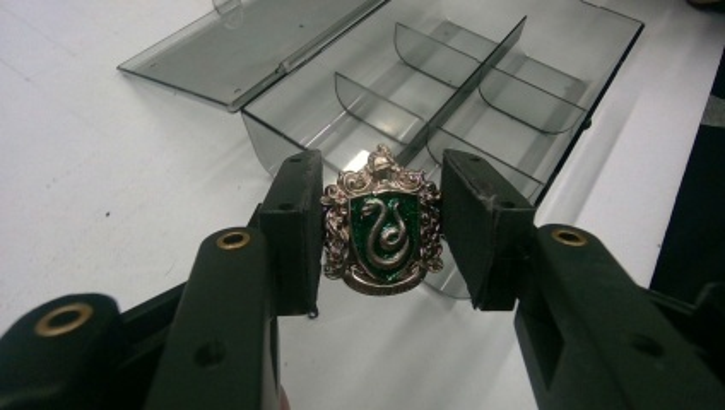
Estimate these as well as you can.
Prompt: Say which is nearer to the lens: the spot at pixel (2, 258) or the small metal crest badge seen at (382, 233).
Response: The small metal crest badge seen at (382, 233) sits closer.

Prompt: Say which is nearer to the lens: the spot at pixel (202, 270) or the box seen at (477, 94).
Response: The spot at pixel (202, 270) sits closer.

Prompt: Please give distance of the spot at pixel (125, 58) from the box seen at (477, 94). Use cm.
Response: Around 22.7 cm, point to point.

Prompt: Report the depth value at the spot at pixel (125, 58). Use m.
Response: 0.239 m.

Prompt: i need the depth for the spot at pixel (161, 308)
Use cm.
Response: Approximately 6.5 cm.

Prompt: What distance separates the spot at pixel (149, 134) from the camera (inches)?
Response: Depth: 8.1 in.

